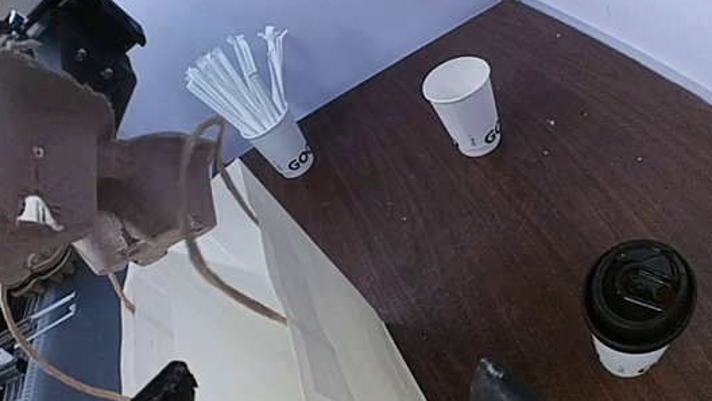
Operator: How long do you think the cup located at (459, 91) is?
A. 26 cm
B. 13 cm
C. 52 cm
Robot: B.
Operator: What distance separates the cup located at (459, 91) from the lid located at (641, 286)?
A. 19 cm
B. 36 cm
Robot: B.
